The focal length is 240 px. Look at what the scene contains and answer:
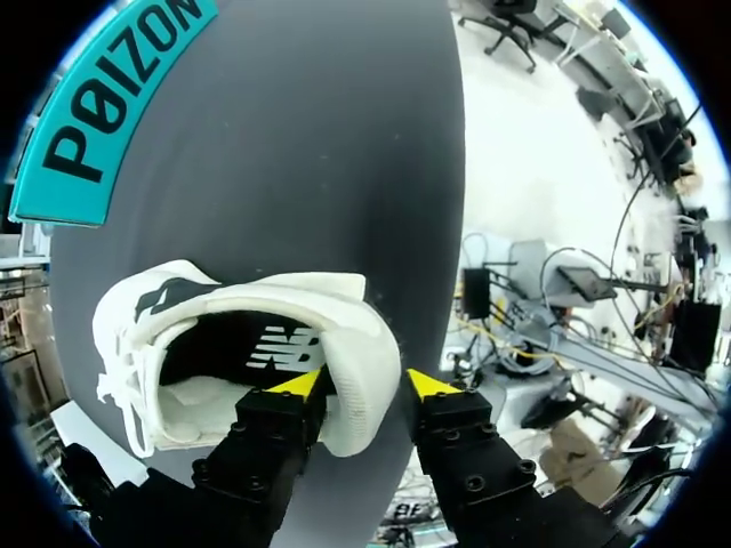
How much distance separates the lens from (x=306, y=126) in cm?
17.2

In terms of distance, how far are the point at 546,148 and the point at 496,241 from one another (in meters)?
0.857

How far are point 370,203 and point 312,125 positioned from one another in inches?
3.52

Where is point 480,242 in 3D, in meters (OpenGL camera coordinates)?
(0.447, 0.148, -0.868)

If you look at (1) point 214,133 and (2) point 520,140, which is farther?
(2) point 520,140

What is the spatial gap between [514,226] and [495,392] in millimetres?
743

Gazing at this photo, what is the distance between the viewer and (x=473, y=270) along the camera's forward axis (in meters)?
0.849

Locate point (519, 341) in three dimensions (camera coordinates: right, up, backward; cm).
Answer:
(61.5, -24.9, -81.1)

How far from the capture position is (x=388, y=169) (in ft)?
0.593

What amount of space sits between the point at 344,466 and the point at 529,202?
4.267 feet

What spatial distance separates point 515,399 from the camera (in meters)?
0.688

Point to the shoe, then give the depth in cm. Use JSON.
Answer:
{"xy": [229, 331], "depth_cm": 13.9}

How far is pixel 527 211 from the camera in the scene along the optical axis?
97.9 cm

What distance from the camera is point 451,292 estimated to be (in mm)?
192

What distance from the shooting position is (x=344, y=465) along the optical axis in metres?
0.193

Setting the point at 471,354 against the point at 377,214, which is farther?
the point at 471,354

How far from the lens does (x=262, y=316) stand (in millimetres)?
143
